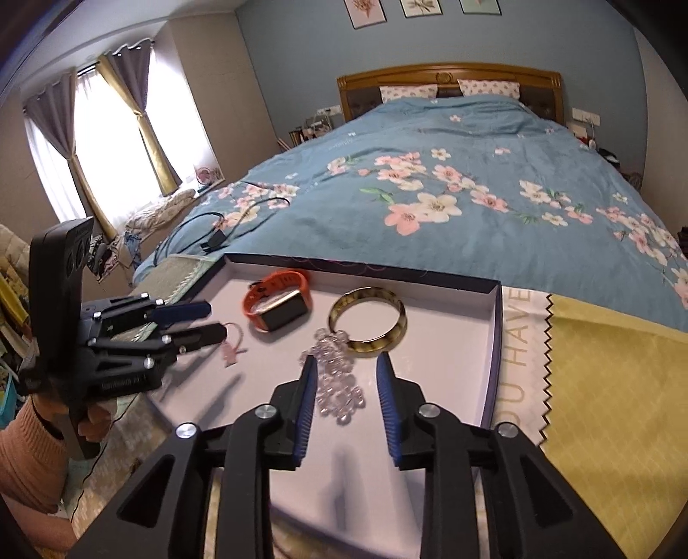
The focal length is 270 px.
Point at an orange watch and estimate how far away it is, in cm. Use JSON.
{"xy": [268, 313], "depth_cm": 21.6}
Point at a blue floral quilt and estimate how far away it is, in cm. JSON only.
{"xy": [474, 185], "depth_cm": 53.3}
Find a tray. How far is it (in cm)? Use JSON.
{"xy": [347, 492], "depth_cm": 12.3}
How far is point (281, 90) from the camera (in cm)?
203.2
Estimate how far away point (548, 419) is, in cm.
11.7
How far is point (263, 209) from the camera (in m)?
0.77
